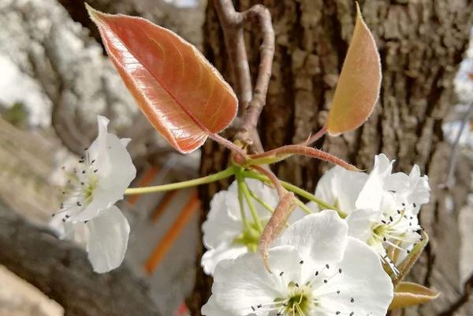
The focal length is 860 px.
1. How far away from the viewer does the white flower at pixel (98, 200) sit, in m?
0.161m.
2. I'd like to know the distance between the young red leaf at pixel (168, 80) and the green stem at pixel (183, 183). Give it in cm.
2.3cm.
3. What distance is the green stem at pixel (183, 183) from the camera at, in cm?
16.3cm.
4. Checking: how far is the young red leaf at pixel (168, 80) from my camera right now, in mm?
150mm.
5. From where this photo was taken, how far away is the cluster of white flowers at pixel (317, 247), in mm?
147mm.
